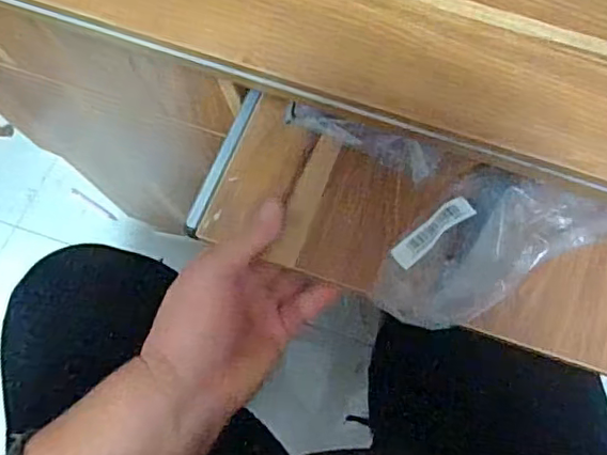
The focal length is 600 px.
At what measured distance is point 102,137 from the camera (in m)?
1.109

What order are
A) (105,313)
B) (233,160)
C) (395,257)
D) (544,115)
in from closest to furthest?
(544,115)
(395,257)
(233,160)
(105,313)

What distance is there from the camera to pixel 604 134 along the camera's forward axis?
0.279 metres

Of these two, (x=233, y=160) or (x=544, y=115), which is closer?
(x=544, y=115)

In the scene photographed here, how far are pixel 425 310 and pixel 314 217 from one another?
0.093 metres

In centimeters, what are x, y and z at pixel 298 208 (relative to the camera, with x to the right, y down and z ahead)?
(-0.1, -1.3, 38.6)

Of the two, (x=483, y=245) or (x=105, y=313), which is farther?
(x=105, y=313)

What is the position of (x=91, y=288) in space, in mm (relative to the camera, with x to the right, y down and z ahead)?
(-182, 50, 576)

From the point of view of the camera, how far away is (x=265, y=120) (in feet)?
1.332

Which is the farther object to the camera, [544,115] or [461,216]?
[461,216]

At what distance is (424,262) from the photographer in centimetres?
35.0

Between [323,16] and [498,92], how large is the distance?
0.338 ft

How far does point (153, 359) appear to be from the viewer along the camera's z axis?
33.9 cm

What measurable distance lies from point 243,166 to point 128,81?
2.467 ft

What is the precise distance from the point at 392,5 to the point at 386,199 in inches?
4.99

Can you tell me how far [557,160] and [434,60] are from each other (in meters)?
0.083

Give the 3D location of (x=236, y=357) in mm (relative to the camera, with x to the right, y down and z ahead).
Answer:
(-34, 71, 356)

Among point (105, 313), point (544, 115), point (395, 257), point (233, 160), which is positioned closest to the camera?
point (544, 115)

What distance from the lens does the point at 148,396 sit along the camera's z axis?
0.332 metres

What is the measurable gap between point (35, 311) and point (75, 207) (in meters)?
0.613

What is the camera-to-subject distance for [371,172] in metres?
0.391

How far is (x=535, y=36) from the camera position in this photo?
11.73 inches

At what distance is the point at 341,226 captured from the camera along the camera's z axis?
0.383 metres
